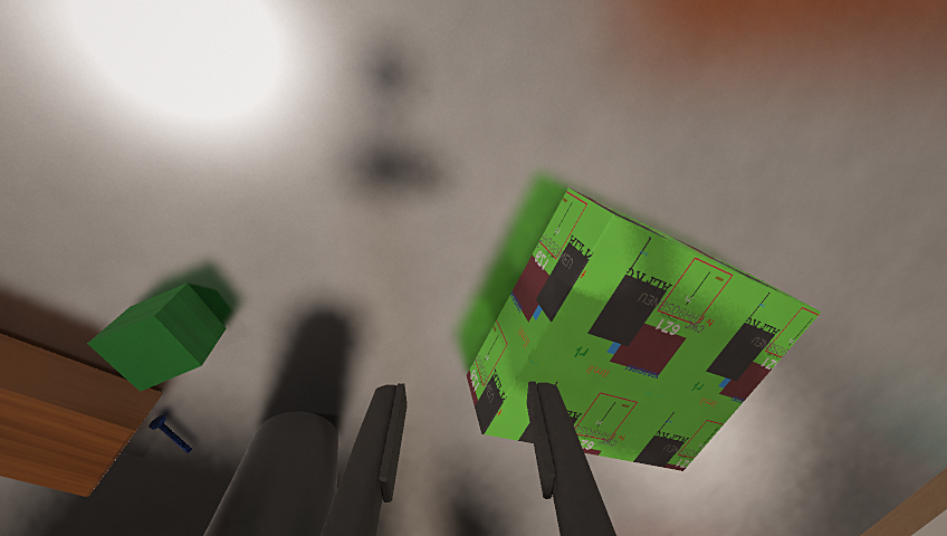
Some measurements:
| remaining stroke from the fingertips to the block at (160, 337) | 5cm. |
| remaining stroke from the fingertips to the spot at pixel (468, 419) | 10cm. |
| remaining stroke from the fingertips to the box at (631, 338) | 7cm. |
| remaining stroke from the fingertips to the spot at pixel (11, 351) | 6cm. |
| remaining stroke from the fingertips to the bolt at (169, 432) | 7cm. |
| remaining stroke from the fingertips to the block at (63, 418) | 5cm. |
